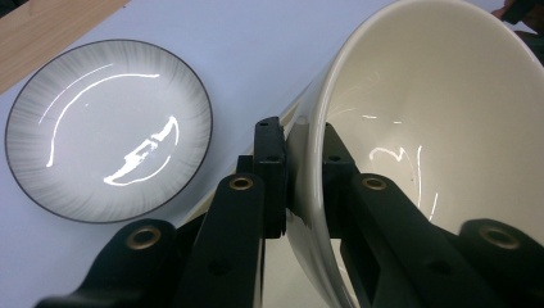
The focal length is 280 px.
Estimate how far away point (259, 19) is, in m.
0.34
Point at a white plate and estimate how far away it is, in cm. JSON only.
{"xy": [109, 128], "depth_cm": 28.0}
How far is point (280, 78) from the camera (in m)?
0.32
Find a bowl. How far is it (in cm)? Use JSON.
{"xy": [435, 109], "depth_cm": 15.9}
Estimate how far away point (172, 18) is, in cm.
32.7
